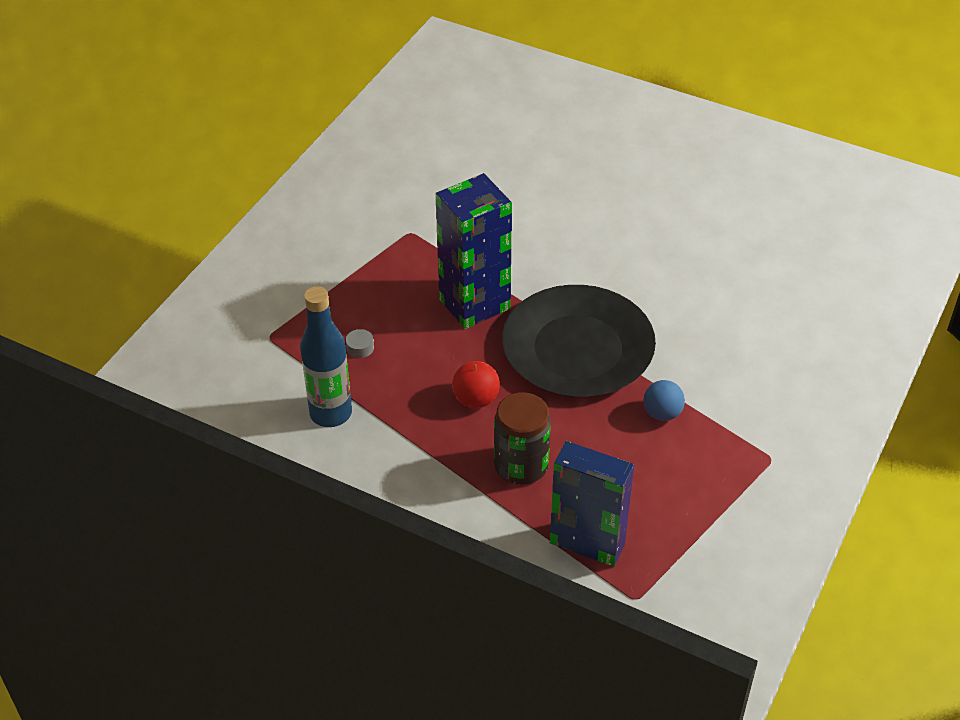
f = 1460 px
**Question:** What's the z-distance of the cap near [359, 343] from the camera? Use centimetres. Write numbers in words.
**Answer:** Two hundred eleven centimetres.

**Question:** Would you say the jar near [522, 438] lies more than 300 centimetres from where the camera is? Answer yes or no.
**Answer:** No.

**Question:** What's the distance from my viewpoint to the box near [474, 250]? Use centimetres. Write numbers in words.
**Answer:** Two hundred five centimetres.

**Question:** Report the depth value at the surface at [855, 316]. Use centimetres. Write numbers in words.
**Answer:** Two hundred seventeen centimetres.

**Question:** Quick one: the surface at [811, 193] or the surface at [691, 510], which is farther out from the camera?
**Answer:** The surface at [811, 193].

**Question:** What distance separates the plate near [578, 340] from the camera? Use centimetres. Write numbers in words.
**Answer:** Two hundred thirteen centimetres.

